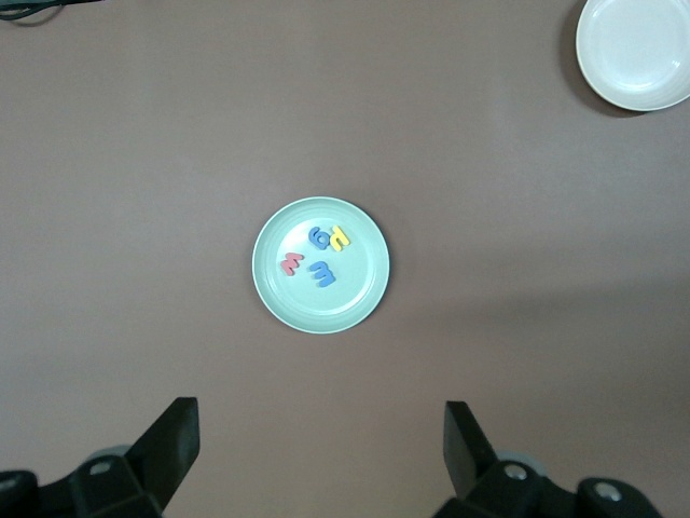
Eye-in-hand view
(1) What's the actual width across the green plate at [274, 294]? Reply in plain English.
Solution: I'd say 20 cm.
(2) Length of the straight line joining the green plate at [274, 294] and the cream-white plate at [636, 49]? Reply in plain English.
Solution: My estimate is 62 cm.
